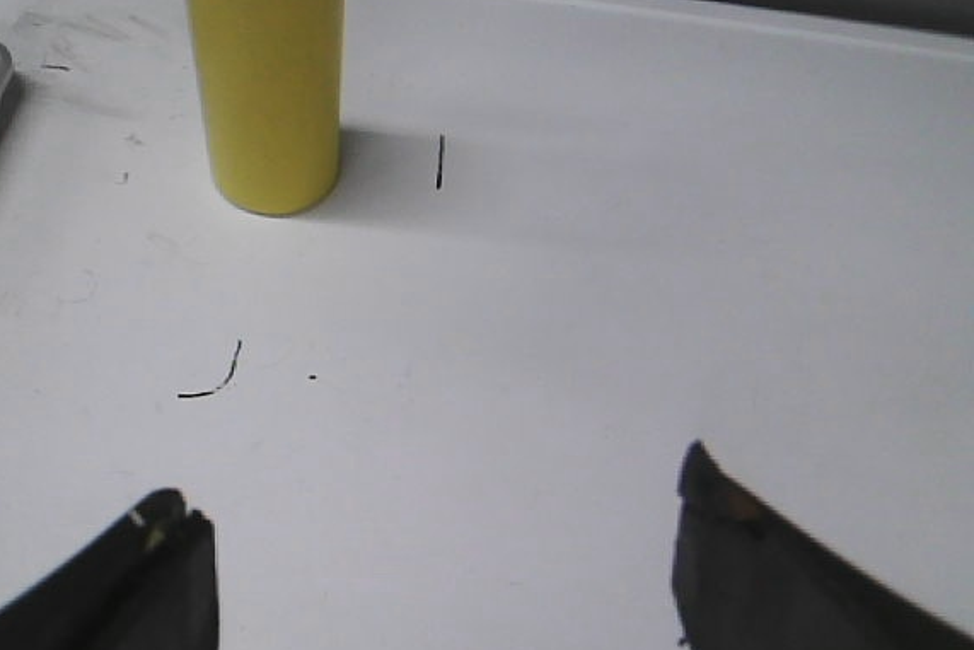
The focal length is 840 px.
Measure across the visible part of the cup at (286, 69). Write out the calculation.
Real size ≈ 5.9 cm
Opposite edges: (197, 69), (340, 69)
Apparent size = 340 − 197 = 143 px
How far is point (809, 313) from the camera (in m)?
0.42
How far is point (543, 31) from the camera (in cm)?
51.4
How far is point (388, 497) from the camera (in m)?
0.34
